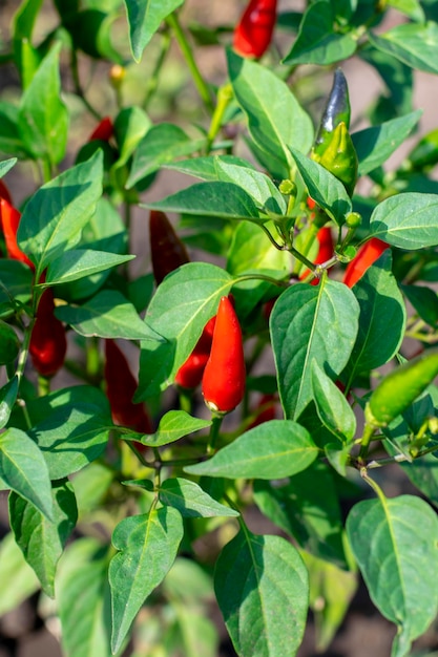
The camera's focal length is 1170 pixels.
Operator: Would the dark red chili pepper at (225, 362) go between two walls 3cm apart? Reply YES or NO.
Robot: YES.
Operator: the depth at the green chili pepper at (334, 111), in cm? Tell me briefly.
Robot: Around 41.2cm.
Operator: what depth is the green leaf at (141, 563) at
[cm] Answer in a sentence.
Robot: That's 38.1cm.
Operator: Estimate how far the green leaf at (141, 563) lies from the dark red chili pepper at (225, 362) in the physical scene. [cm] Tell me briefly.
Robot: Roughly 7.7cm in a straight line.
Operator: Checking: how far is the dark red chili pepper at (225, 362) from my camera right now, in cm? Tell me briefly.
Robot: About 41.4cm.
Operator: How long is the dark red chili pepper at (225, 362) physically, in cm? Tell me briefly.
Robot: 4.1cm.
